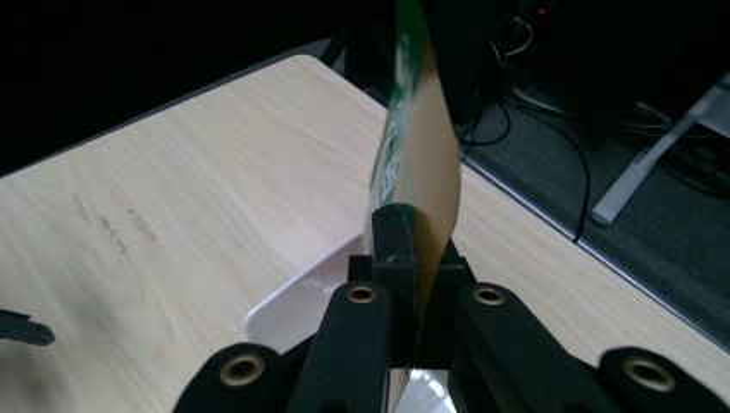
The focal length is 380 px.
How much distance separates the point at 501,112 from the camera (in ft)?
5.11

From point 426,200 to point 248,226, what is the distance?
31.5cm

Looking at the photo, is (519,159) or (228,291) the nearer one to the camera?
(228,291)

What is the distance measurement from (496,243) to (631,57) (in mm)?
1108

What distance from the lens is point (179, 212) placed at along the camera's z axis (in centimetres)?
37.4

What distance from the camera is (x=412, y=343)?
7.9cm

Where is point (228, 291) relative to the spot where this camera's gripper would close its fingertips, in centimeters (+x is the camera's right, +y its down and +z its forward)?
(-12.9, 6.9, 21.7)

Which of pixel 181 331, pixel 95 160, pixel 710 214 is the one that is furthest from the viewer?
pixel 710 214

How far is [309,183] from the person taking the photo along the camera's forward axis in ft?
1.34

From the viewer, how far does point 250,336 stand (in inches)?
9.34

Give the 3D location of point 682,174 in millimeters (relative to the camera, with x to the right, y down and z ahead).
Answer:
(1211, -120, 1414)

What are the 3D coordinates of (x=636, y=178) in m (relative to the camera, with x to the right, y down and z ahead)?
(0.963, -0.100, 1.318)

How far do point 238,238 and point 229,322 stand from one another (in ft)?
0.27

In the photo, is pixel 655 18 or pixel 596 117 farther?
pixel 596 117

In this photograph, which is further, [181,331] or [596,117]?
[596,117]

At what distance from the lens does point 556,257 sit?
0.38 metres

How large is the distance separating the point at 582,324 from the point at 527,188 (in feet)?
3.51

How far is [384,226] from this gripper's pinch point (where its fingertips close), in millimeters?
20

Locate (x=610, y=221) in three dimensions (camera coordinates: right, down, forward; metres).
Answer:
(0.795, 0.048, 1.203)

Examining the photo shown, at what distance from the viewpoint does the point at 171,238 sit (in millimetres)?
356

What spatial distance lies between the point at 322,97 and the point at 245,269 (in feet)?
0.85

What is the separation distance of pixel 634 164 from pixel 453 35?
82.7cm

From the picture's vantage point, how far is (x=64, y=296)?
31.6 cm

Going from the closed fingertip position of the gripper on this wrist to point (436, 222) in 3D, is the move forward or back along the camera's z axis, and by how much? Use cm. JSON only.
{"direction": "back", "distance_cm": 3.3}

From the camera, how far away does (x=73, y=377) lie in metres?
0.28

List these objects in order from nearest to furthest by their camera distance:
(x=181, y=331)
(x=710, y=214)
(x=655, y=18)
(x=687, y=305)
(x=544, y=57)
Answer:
(x=181, y=331), (x=655, y=18), (x=687, y=305), (x=710, y=214), (x=544, y=57)

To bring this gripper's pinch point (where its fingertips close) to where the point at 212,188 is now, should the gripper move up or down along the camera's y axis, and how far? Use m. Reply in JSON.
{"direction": "up", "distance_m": 0.025}
